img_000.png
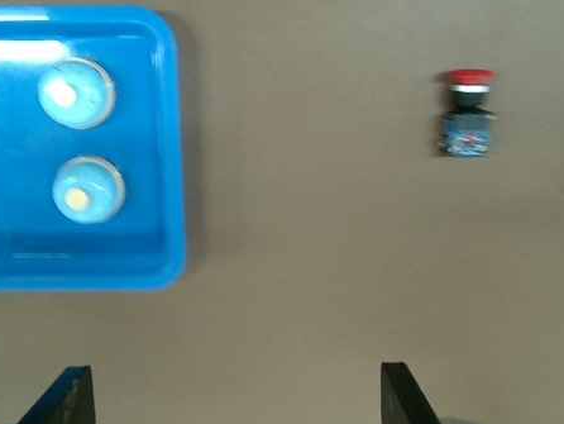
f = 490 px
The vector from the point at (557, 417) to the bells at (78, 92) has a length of 24.4 in.
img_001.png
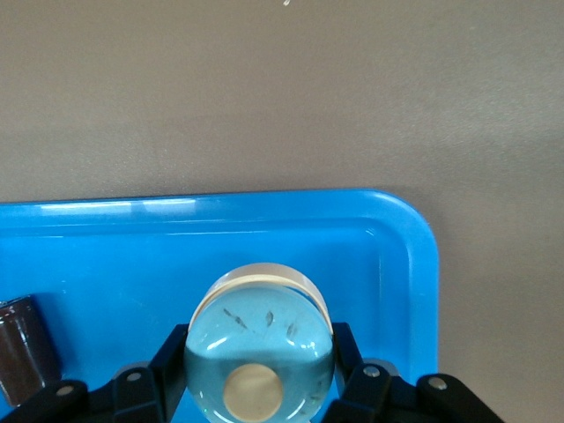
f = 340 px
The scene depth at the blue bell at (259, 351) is 4.5 in.
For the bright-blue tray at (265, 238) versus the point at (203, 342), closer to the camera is the point at (203, 342).
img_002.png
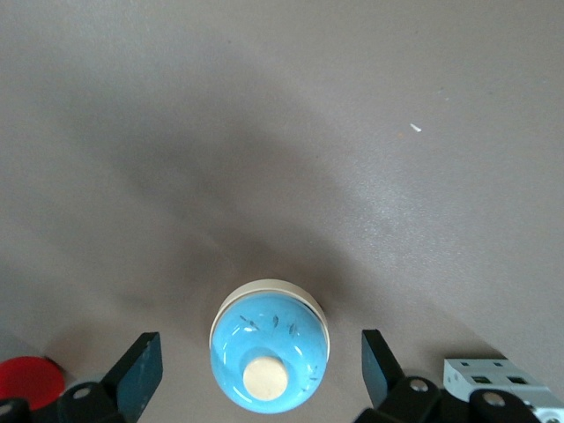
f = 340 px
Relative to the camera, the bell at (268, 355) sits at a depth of 5.9 in.
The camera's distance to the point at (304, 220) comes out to 7.1 in.
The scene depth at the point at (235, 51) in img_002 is 6.8 in.
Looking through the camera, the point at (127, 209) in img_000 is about 19.2 in away.
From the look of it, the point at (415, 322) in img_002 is 7.3 in from the camera.
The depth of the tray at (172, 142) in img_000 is 17.3 in.
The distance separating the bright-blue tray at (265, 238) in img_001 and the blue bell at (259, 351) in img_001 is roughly 3.7 in.
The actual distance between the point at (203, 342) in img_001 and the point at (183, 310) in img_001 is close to 4.1 in.
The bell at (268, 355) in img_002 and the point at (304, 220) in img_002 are 2.7 in apart.
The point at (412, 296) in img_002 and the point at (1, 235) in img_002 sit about 9.0 in from each other.
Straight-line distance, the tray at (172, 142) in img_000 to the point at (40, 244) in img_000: 7.3 in.
